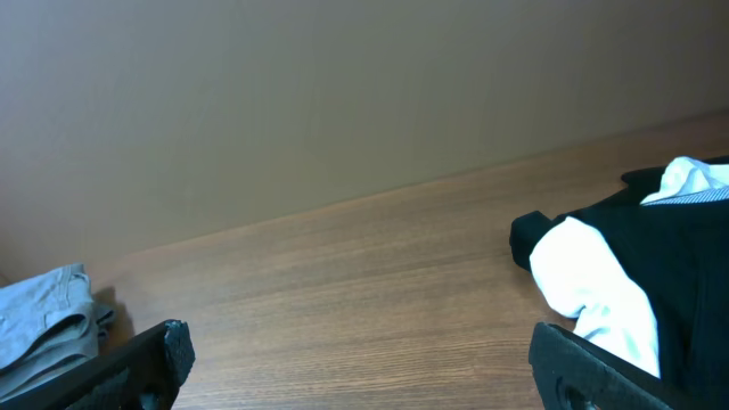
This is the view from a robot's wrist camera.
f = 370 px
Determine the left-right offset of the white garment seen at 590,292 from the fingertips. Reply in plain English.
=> It comes to 0.176 m right.
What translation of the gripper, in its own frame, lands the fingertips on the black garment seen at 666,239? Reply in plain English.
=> Shift 0.266 m right, 0.091 m down and 0.208 m forward.
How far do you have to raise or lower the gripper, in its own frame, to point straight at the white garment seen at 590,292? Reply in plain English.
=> You'd move 0.109 m down.
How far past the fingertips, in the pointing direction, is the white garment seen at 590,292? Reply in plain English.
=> Estimated 0.159 m.
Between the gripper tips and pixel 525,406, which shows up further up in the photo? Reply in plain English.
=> The gripper tips are further up in the photo.
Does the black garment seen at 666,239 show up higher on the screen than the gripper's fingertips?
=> Yes.
